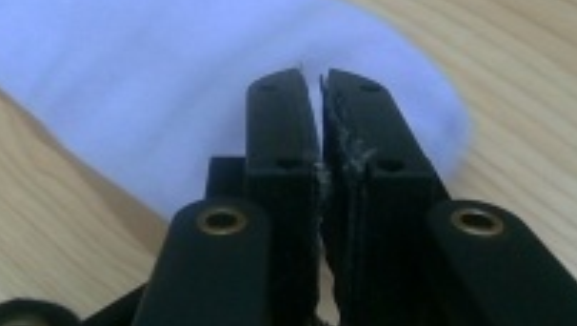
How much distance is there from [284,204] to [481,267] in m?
0.02

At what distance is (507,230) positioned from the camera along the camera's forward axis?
7.3 centimetres

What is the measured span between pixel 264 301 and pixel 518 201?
0.12 meters

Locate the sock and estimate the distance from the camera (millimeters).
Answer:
(118, 24), 170 millimeters

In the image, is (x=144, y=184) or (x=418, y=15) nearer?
(x=144, y=184)

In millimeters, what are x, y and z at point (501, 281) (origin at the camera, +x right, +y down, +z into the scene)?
(21, 12, 65)

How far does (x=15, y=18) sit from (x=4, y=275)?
0.237 ft

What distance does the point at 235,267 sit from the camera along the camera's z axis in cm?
6.6

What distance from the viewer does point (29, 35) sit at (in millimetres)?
166

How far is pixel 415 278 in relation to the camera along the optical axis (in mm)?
80

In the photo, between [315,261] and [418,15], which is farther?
[418,15]

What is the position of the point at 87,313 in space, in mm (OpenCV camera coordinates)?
(-46, 34, 142)

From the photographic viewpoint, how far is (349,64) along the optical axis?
0.17 meters

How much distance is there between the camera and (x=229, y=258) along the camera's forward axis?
0.07 meters

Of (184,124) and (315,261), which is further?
(184,124)

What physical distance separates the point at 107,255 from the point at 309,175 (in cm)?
8.5

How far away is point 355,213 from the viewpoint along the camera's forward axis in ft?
0.26

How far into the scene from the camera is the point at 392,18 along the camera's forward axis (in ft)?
0.60
